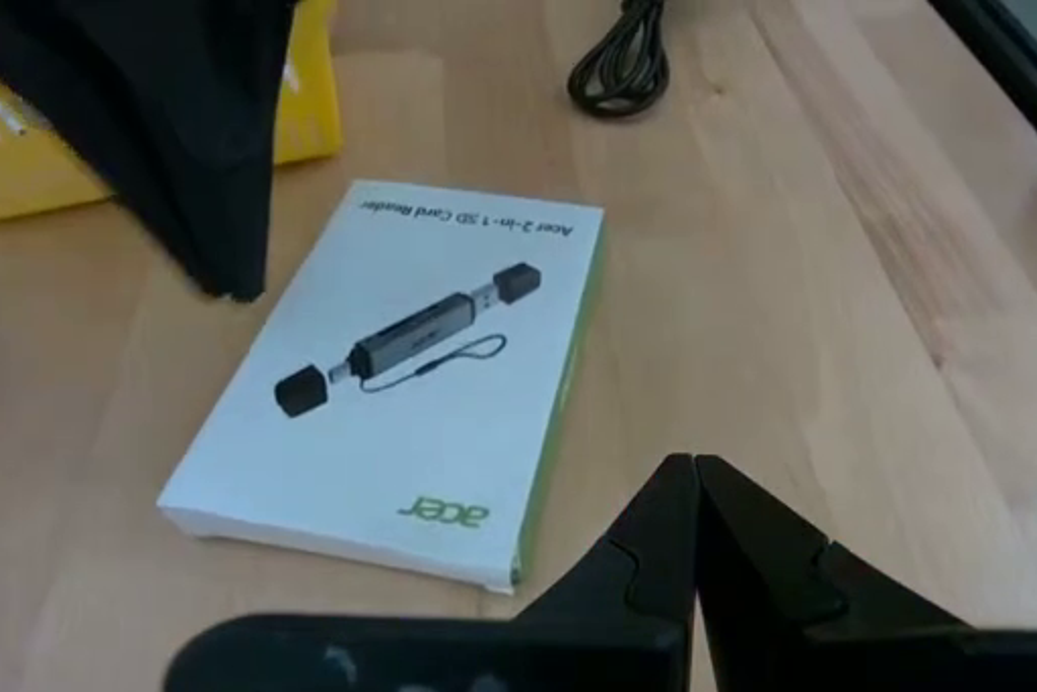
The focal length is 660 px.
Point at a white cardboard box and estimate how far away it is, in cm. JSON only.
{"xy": [392, 477], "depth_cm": 15.8}
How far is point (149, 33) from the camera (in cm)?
12.6
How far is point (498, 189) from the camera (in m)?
0.233
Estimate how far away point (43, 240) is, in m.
0.213
